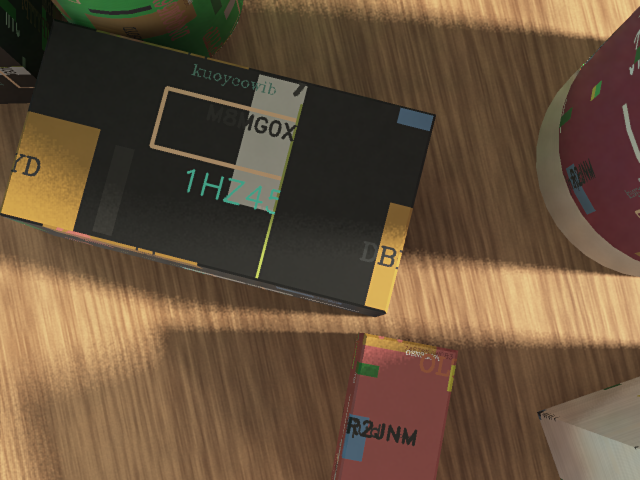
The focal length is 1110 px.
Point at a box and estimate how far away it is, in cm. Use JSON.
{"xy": [218, 168], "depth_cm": 34.1}
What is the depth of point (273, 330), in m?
0.411
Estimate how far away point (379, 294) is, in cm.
33.8
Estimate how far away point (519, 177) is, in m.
0.416
